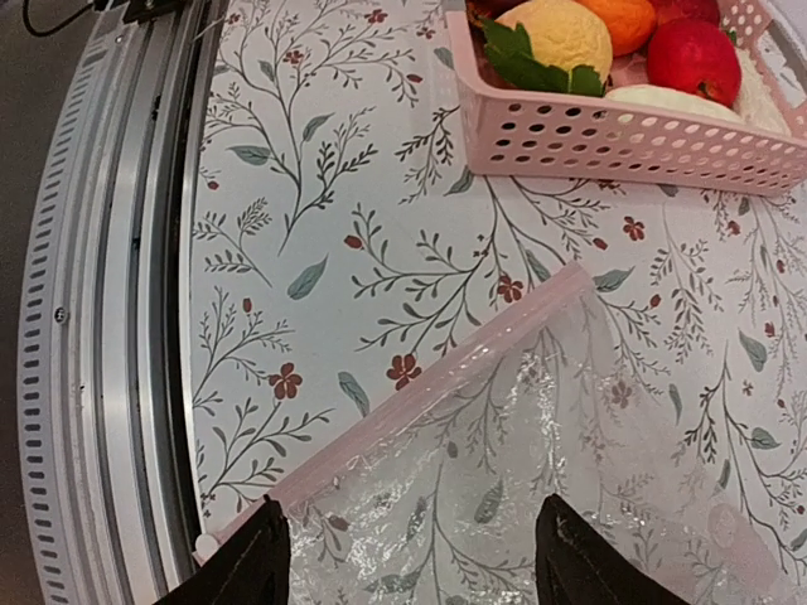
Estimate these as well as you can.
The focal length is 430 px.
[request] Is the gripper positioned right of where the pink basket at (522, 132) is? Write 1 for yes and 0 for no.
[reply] 0
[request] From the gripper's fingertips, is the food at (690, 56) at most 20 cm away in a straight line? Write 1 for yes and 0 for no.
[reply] 0
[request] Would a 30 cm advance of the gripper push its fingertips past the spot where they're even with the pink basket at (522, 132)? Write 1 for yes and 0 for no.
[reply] 1
